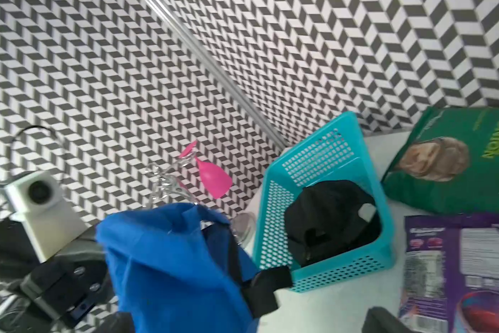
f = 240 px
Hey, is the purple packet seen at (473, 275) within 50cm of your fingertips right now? yes
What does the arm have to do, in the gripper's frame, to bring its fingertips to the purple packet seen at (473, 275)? right 27.6cm; down 12.5cm; forward 13.7cm
